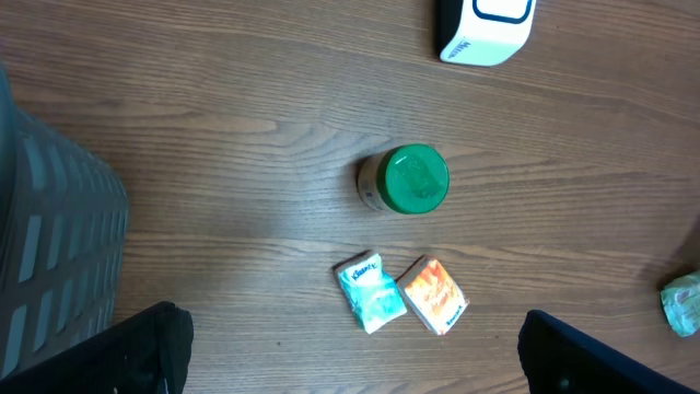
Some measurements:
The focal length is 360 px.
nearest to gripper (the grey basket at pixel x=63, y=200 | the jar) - the grey basket
